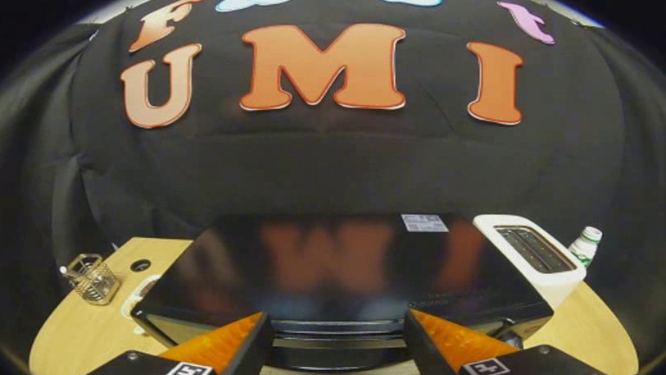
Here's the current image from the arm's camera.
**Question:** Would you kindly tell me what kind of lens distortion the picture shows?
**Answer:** Fisheye-style, wide-angle curving

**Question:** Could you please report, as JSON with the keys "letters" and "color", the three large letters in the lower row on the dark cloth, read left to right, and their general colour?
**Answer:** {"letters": ["U", "M", "I"], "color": "orange"}

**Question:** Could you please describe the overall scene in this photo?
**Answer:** A wide-angle view shows a light wooden table holding a large glossy black appliance, a white toaster, a clear glass container and a bottle. Behind it hangs a dark cloth decorated with large letters, and two orange-padded gripper fingers reach in from the bottom.

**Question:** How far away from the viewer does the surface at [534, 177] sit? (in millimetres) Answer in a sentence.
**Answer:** I'd estimate 603 mm.

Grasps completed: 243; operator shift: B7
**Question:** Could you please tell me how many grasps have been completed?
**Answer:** 243 grasps

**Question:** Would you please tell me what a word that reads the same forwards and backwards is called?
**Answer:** A palindrome

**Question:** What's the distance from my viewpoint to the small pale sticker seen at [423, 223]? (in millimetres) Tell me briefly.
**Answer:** Approximately 309 mm.

